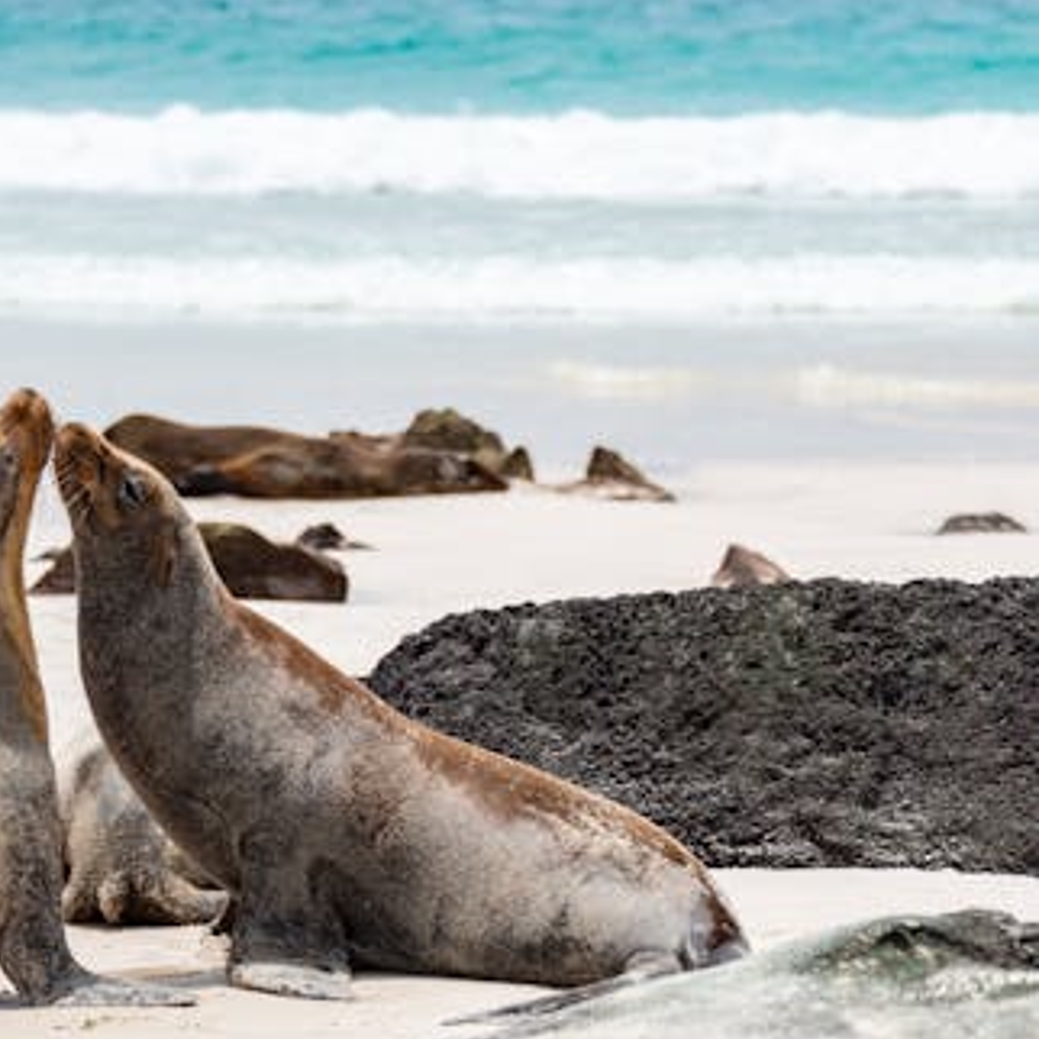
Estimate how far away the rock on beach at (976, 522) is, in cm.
2876.6
